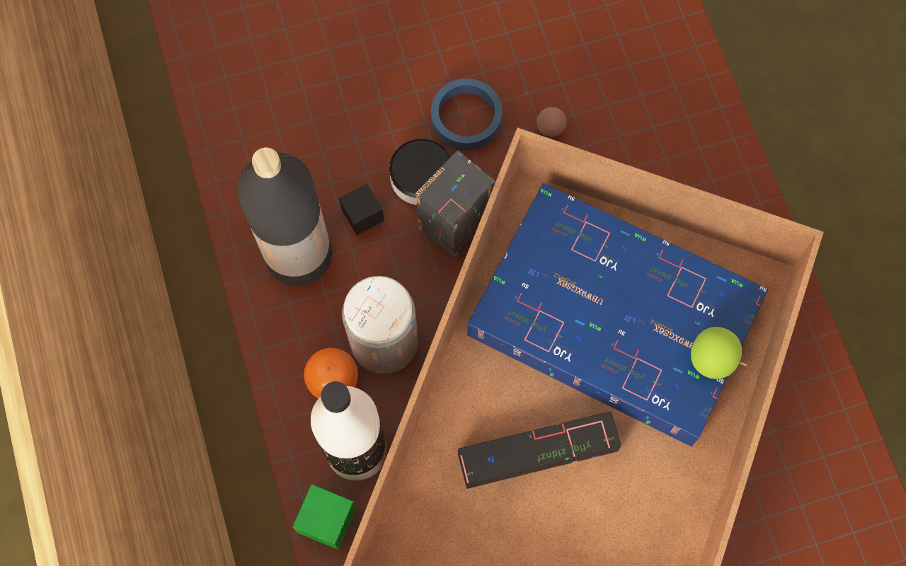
- the ball at (x=551, y=122) depth estimate (metres): 1.75
- closer: the surface at (x=83, y=19) or the block at (x=362, y=209): block at (x=362, y=209)
- the box at (x=612, y=312) depth from viewpoint (metres): 1.65
- the surface at (x=563, y=428) vs the surface at (x=835, y=296) closest: surface at (x=563, y=428)
